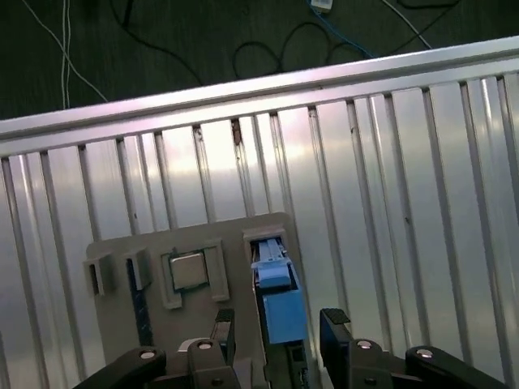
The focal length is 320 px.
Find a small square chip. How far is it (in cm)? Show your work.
Location: (188, 270)
Endpoints: (172, 274), (205, 268)
Size in the image = √((205 − 172)² + (274 − 268)²) = 34 px
True size ≈ 3.2 cm
Depth = focal length × true size / size in the image = 320 × 3.2 / 34 = 30.1 cm
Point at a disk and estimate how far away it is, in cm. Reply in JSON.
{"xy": [276, 283], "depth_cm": 16.9}
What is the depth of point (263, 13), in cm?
115.4
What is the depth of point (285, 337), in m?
0.17
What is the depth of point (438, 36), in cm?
116.9
